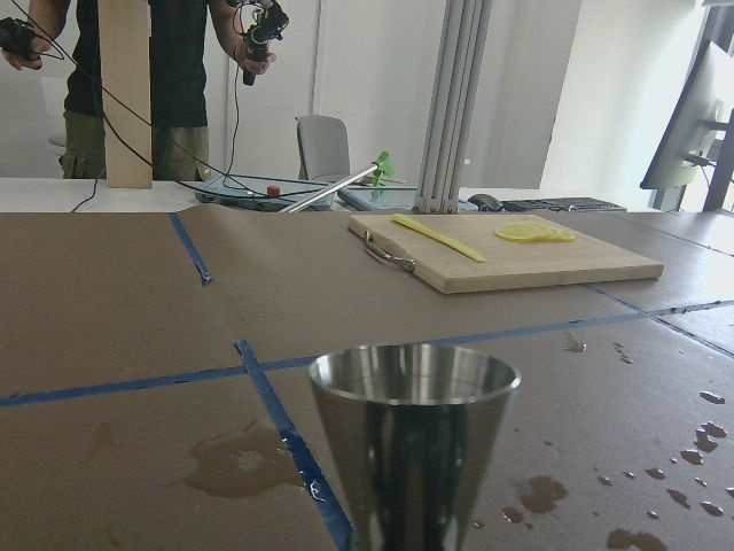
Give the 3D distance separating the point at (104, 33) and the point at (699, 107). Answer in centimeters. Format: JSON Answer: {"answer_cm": 127.5}
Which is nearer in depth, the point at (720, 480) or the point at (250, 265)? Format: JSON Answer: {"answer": "point at (720, 480)"}
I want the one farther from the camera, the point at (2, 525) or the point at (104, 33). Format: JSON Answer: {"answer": "point at (104, 33)"}
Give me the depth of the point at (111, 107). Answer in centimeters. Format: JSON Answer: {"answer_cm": 112.6}
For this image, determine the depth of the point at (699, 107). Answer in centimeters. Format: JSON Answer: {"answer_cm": 117.5}
